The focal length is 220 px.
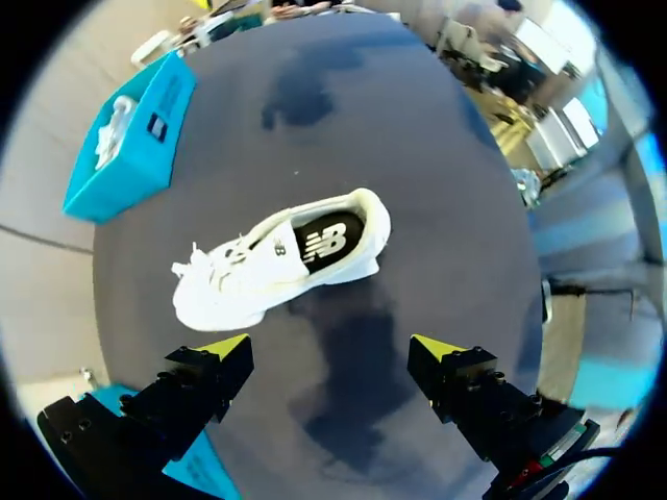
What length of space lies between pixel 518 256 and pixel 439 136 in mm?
248

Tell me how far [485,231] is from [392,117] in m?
0.246

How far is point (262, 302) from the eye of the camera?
19.3cm

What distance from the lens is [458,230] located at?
0.936 feet

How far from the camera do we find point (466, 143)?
1.010 ft

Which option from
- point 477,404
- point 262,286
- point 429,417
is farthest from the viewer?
point 429,417

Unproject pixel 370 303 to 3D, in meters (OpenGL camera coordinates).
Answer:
(0.050, -0.062, -0.276)

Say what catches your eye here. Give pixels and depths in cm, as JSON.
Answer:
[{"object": "insole", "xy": [327, 241], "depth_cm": 24.4}]

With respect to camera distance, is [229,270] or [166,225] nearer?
[229,270]

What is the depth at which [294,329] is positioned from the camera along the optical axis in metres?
0.274

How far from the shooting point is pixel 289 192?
0.303 m

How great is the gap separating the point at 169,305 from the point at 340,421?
0.322 meters

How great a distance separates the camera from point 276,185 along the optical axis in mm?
305

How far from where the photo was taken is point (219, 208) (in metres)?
0.304

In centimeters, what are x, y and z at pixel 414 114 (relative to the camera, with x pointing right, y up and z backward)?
(14.9, 25.5, -32.0)

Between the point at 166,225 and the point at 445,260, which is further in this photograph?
the point at 166,225

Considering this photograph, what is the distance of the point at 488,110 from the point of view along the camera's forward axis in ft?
3.936

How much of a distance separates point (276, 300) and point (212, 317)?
9.4 centimetres
